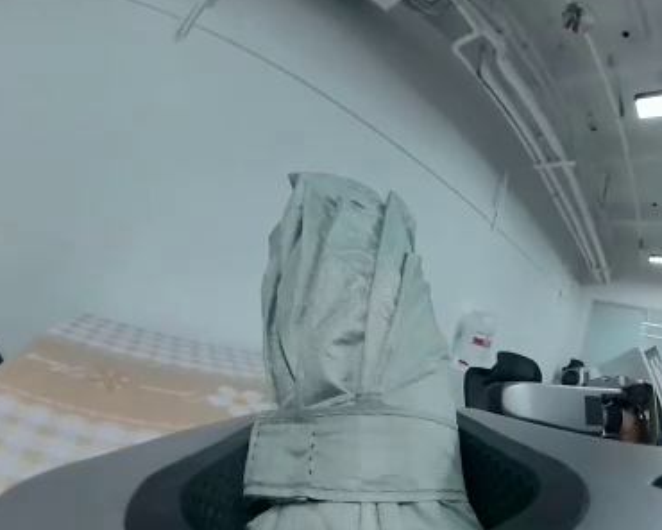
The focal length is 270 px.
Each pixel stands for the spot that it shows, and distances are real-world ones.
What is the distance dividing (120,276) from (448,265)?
183.0 cm

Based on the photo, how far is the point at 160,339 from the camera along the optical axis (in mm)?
915

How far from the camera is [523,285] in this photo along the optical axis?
2.30m

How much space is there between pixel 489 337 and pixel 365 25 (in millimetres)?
2246

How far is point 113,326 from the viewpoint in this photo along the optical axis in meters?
0.85

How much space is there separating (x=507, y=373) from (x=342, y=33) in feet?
6.51

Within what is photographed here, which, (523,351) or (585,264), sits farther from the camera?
(585,264)

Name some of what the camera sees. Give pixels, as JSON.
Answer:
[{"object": "umbrella", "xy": [358, 425]}]

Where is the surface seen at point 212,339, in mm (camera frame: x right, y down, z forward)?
(-515, 315, 1105)

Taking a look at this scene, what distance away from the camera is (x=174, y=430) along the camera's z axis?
1.513 feet

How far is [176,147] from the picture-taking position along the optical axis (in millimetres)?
1011

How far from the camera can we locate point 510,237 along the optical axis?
2.13m

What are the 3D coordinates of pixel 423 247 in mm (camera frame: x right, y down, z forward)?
(578, -110, 1633)

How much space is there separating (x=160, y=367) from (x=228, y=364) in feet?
0.85

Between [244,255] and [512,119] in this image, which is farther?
[512,119]

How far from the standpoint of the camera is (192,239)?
3.508 feet

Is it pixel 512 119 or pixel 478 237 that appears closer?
pixel 512 119

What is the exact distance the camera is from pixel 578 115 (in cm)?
186.1
